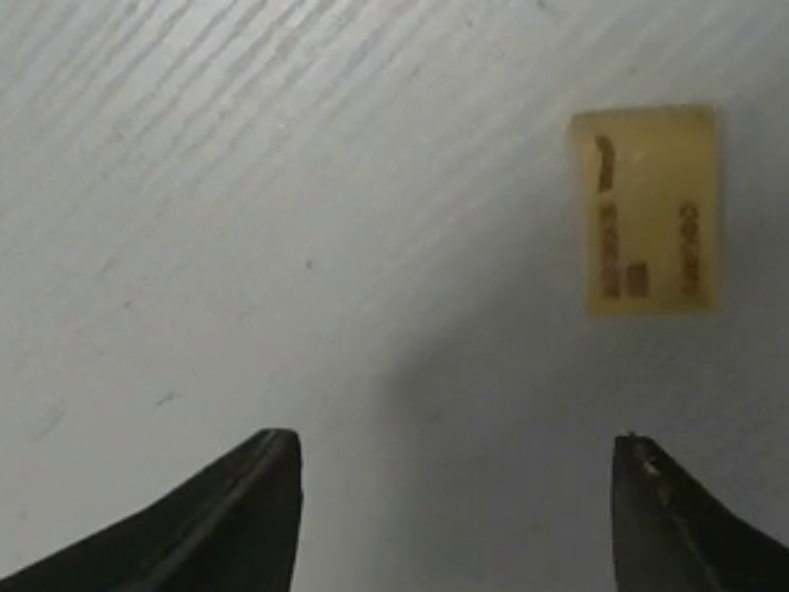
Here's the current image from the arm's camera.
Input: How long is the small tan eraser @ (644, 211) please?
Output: roughly 3.4 cm
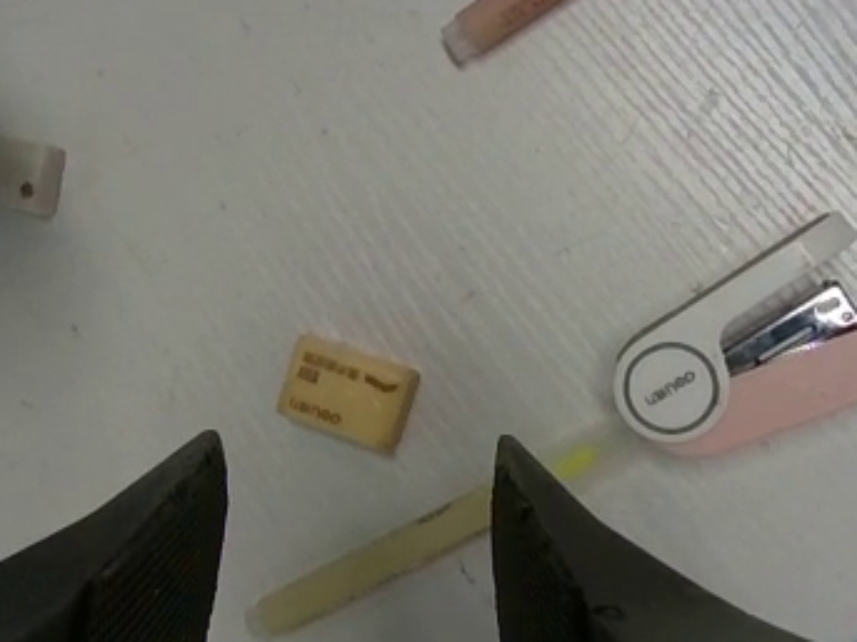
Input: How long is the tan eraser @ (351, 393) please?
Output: roughly 3.5 cm
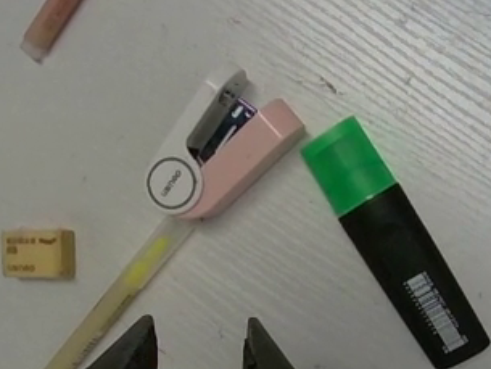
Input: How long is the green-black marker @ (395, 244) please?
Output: roughly 10.5 cm
